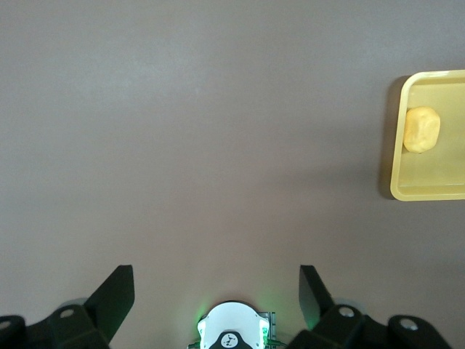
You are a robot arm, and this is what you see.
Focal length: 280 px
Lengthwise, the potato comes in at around 8.9 cm.
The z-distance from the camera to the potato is 53.5 cm.
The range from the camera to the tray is 59.8 cm.
